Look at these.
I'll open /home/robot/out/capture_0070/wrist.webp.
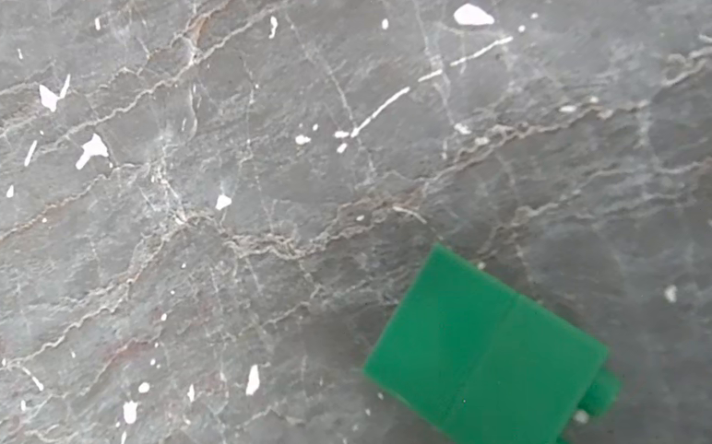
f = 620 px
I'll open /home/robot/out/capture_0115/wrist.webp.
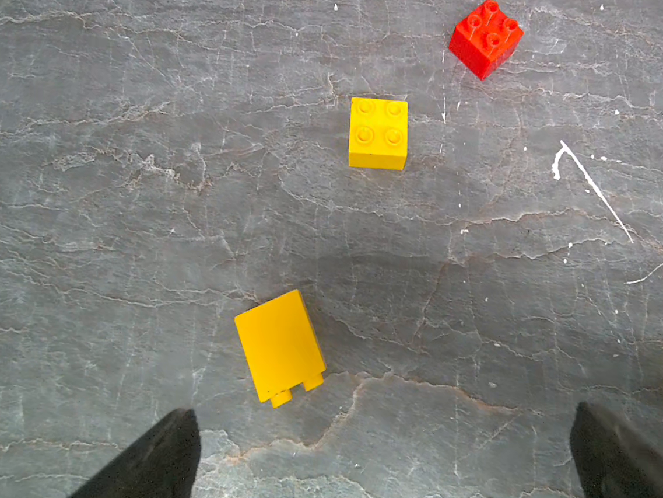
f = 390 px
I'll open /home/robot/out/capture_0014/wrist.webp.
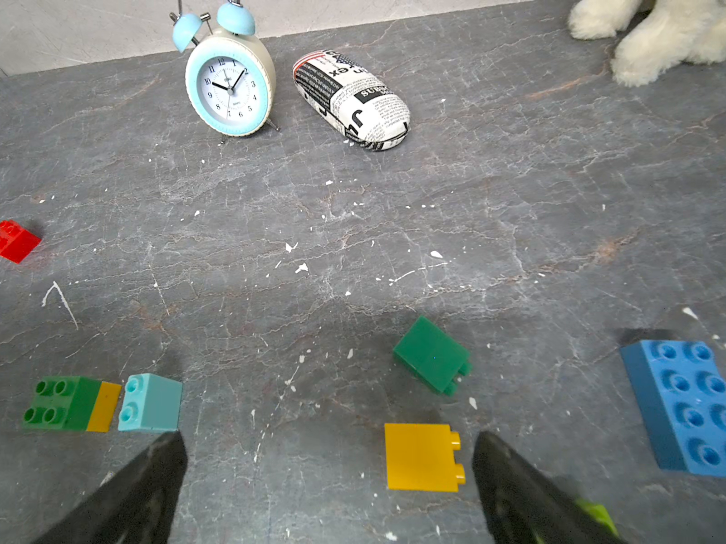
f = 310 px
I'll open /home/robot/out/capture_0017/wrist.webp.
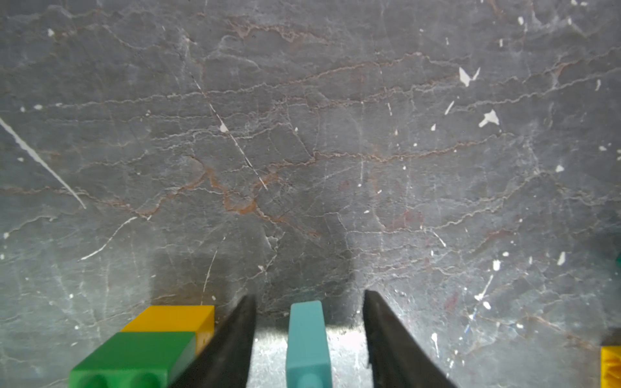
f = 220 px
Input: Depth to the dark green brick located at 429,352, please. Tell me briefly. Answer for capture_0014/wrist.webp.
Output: Approximately 20.6 centimeters.
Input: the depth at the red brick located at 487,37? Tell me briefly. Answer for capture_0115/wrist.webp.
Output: That's 21.5 centimeters.
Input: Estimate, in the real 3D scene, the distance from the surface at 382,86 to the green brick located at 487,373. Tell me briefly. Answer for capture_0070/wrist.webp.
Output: 7.1 centimeters
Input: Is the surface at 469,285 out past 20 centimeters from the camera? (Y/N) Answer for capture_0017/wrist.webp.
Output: N
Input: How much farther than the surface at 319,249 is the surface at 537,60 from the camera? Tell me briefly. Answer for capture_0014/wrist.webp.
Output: Close to 8.1 centimeters.
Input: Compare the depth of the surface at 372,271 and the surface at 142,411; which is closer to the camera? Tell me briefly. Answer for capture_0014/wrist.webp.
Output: The surface at 142,411, I think.
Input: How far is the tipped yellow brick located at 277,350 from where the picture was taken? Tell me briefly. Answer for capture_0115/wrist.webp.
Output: It's roughly 19.1 centimeters from the lens.
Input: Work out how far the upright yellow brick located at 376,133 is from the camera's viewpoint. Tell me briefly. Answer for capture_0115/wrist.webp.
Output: It's 20.7 centimeters away.
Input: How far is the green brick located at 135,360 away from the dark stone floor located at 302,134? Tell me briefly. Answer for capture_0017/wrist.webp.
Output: It's about 10.3 centimeters.
